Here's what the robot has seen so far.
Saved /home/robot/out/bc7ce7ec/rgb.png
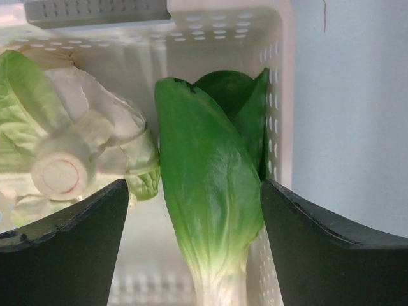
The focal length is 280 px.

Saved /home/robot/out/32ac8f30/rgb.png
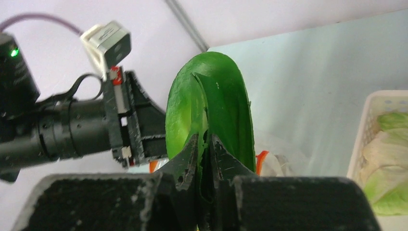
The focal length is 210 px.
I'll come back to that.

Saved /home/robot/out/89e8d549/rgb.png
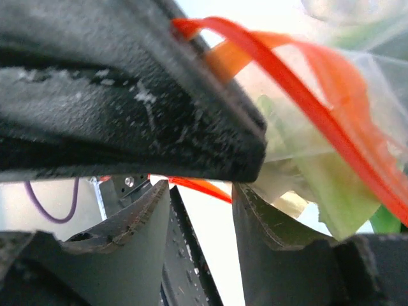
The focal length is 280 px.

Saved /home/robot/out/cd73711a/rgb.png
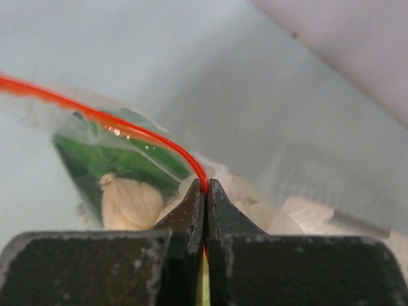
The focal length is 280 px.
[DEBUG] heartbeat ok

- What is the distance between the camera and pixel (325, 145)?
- 18.3in.
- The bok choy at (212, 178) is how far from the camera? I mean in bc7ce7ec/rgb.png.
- 6.5in.
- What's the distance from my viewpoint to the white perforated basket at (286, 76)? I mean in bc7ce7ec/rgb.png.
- 5.8in.
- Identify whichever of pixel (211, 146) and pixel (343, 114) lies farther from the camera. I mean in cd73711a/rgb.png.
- Pixel (343, 114).
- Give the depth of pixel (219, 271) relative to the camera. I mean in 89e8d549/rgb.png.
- 12.2in.
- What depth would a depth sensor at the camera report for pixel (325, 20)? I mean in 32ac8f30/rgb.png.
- 22.6in.
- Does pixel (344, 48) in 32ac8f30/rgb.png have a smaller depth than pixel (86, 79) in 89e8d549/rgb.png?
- No.
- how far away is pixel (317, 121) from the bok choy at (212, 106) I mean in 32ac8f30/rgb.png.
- 14.4in.
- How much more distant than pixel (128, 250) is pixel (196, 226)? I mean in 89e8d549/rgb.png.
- 10.7in.
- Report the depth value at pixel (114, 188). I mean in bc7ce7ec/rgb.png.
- 4.9in.
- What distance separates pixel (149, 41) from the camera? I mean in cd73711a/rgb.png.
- 18.3in.
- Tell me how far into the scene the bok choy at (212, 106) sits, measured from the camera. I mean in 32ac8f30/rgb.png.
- 5.1in.
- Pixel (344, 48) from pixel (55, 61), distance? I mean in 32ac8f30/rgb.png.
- 29.4in.
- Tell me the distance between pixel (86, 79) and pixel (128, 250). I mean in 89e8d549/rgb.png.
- 1.6in.
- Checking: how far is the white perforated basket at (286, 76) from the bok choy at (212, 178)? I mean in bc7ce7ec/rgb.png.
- 2.8in.
